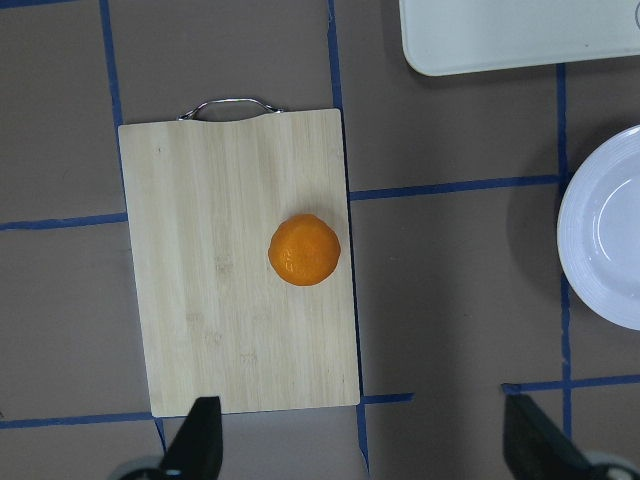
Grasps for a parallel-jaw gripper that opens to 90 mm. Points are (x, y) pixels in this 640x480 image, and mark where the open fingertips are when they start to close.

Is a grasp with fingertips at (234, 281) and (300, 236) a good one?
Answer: No

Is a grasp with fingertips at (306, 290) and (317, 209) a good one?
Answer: Yes

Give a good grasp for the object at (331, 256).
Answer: [[263, 234], [346, 264]]

